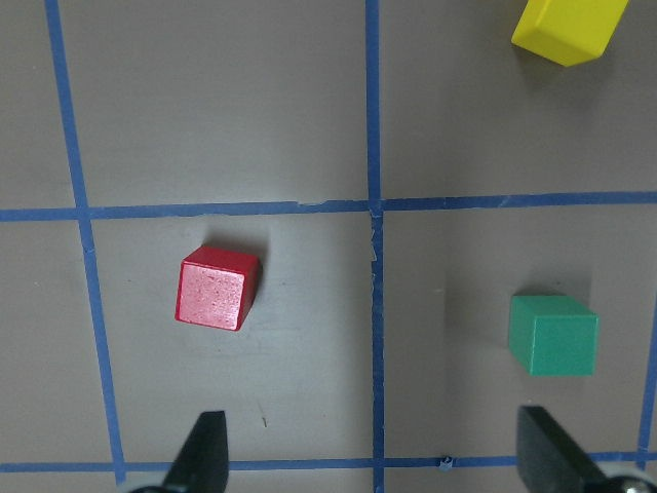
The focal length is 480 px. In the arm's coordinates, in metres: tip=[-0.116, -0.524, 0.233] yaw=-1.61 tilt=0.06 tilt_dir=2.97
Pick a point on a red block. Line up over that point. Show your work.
Red block: pixel (218, 282)
Spot straight below the gripper: (350, 266)
Gap right in the image: about -0.098 m
Gap up in the image: about 0.000 m
Image right, in the arm's axes = (cos(yaw), sin(yaw)) = (cos(-1.61), sin(-1.61)) = (-0.039, -0.999)
Image up, in the arm's axes = (-sin(yaw), cos(yaw)) = (0.999, -0.039)
Move = gap right * image right + gap up * image up = -0.098 * (-0.039, -0.999) + 0.000 * (0.999, -0.039) = (0.004, 0.098) m
Goal = tip + move = (-0.116, -0.524) + (0.004, 0.098) = (-0.112, -0.426) m
Length of the move = sqrt(0.004^2 + 0.098^2) = 0.098 m
Lined up already (within 0.02 m)? 0.098 >= 0.02, so no
